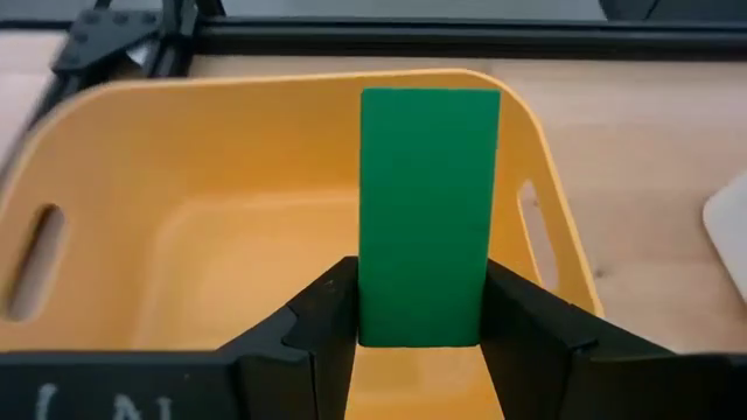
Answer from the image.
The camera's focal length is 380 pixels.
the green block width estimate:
3.0 centimetres
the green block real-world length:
6.1 centimetres
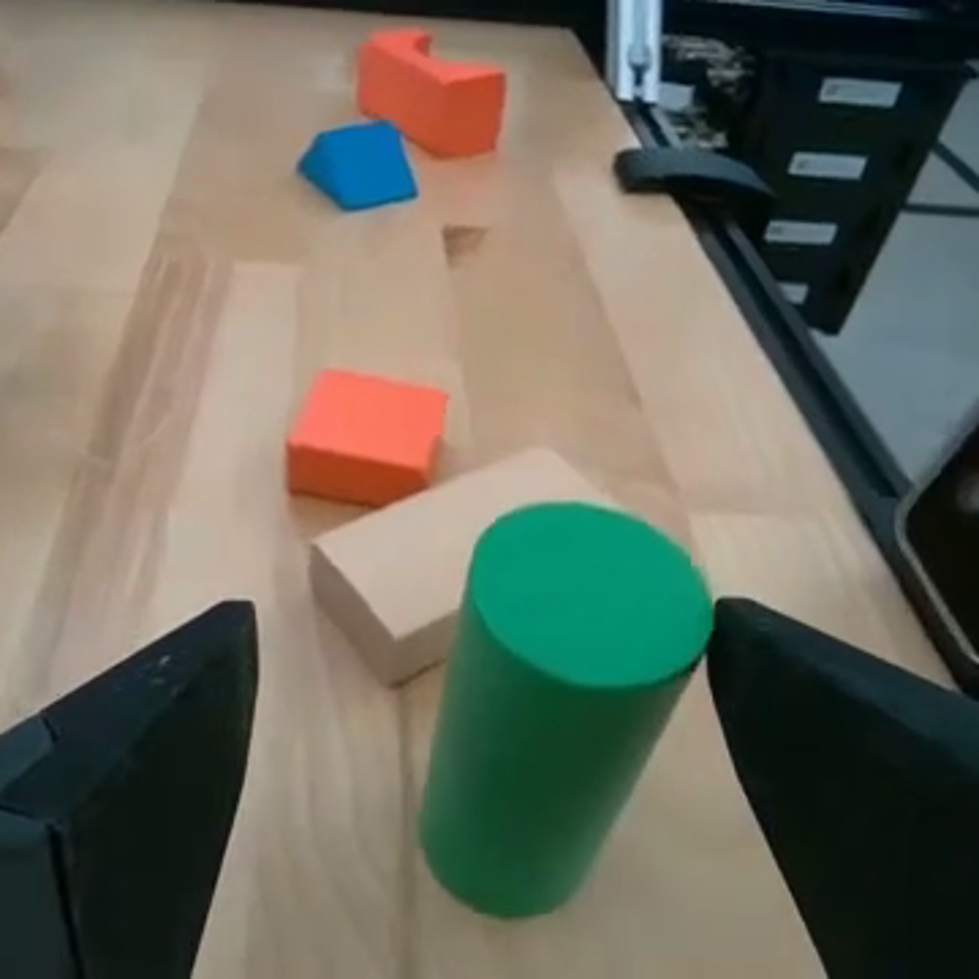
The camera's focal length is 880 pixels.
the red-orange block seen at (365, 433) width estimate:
3.1 centimetres
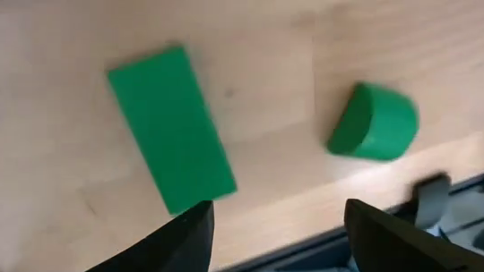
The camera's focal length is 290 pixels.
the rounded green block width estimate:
3.7 centimetres
